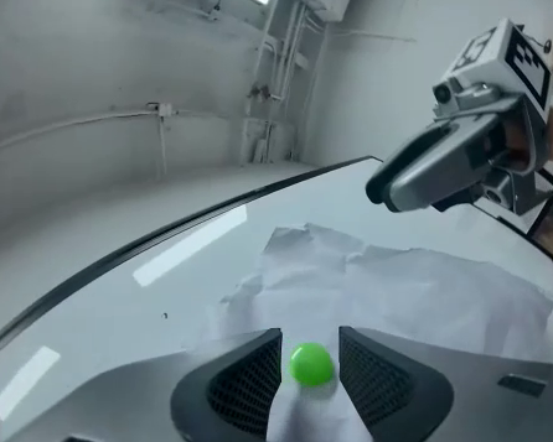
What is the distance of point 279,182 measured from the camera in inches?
13.33

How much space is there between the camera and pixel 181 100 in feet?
4.392

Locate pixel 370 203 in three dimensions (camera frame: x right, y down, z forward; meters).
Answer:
(0.170, -0.034, 0.316)

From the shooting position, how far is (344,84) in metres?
1.944

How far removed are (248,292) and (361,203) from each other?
254 mm

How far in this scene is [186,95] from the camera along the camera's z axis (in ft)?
4.422

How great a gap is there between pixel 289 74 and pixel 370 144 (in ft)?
4.061

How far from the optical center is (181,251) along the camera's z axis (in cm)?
18.4

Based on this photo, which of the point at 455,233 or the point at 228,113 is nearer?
the point at 455,233

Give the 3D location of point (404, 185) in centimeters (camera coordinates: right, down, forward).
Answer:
(8.9, -2.7, 11.1)

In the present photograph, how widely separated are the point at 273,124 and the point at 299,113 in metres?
0.543

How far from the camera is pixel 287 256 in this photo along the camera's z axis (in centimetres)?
18.7

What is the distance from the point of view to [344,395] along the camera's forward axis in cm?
8.3

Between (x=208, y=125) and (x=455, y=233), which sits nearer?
(x=455, y=233)

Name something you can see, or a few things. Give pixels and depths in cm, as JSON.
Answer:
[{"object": "green magnet", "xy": [310, 365], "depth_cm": 9.7}]

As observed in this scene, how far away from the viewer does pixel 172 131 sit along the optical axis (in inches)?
53.44

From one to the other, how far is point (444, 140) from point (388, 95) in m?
2.344

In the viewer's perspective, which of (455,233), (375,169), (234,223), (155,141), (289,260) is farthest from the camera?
(155,141)
